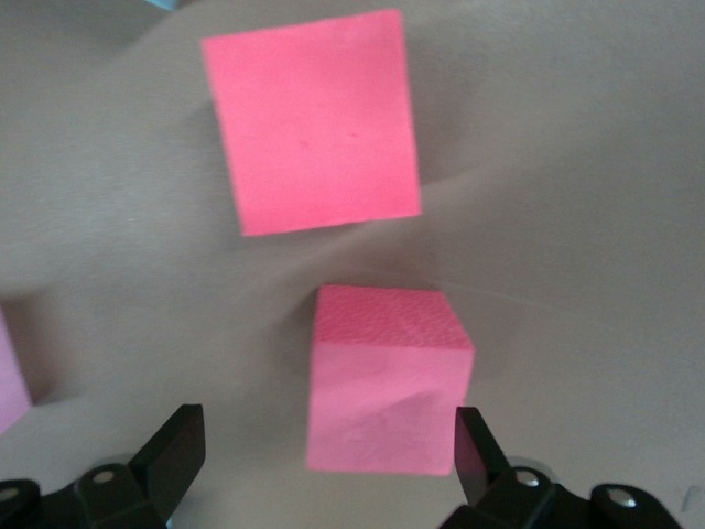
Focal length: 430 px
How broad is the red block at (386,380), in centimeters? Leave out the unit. 5.9
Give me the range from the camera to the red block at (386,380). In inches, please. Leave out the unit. 6.4
